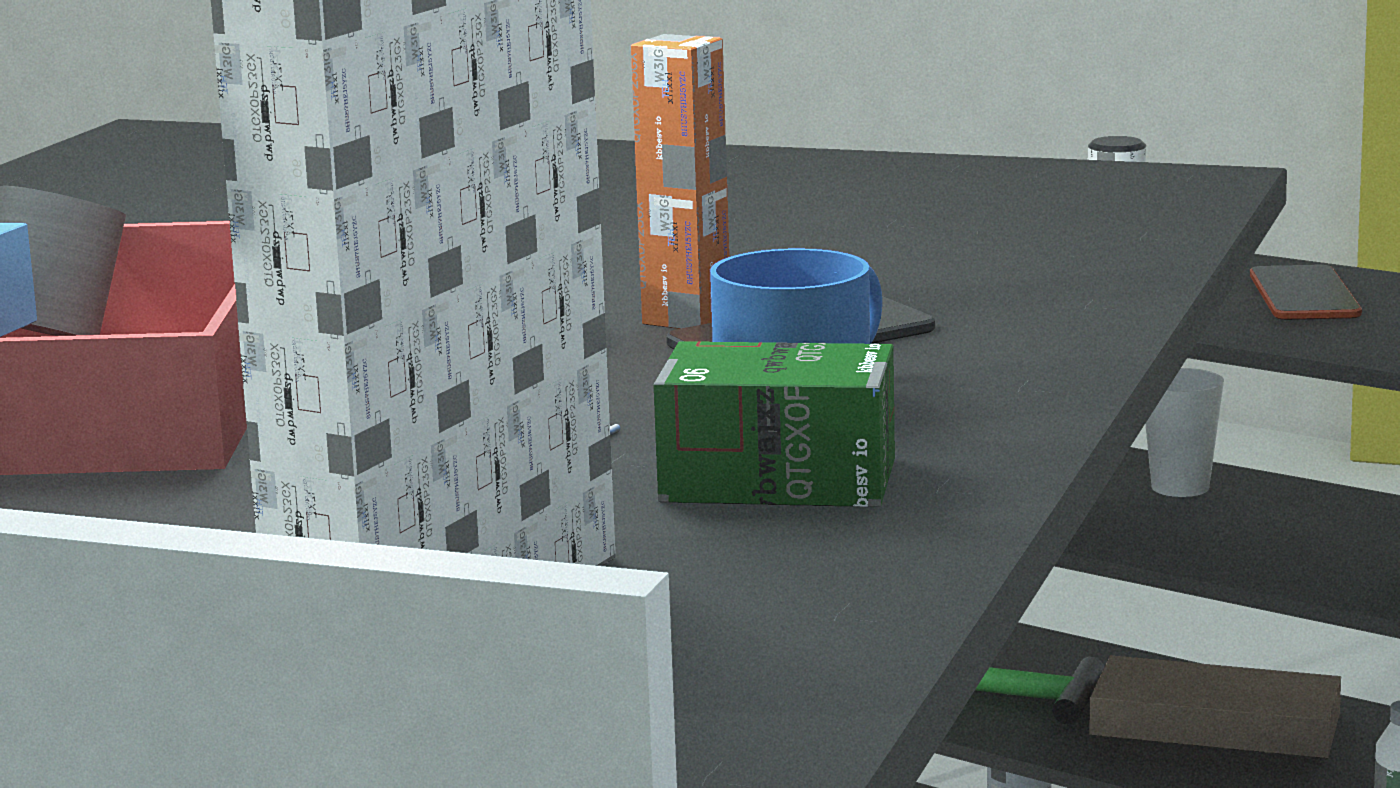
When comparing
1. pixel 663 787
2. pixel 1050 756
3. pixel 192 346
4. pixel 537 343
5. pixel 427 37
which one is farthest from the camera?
pixel 1050 756

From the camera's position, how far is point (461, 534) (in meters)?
1.233

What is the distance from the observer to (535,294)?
4.147 ft

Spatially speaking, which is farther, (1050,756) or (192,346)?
(1050,756)

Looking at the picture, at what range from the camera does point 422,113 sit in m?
1.169

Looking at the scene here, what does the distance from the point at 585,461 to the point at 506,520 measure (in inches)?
2.75

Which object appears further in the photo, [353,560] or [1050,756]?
[1050,756]

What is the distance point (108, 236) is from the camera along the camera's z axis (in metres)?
1.672

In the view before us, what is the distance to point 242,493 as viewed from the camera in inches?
57.80

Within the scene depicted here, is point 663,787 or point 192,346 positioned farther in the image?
point 192,346

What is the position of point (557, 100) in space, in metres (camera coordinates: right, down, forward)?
(-0.064, -0.132, 1.261)

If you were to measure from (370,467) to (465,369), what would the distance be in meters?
0.077

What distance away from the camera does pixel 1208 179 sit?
2.083 metres

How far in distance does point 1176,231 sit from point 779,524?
2.095 ft

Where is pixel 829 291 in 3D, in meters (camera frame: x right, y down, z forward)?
(0.070, -0.056, 1.521)

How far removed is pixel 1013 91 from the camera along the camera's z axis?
4408mm

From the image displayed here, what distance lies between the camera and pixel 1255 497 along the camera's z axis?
266.9 cm

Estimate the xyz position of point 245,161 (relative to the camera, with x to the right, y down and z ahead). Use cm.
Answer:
(-18.5, -9.5, 113.8)

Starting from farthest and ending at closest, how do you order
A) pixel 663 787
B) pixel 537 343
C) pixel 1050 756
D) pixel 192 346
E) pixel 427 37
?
1. pixel 1050 756
2. pixel 192 346
3. pixel 537 343
4. pixel 427 37
5. pixel 663 787

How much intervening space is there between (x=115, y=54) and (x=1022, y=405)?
432.9 centimetres

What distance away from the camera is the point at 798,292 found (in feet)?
4.974

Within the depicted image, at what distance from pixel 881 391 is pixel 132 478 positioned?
0.408 meters

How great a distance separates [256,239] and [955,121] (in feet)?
11.196
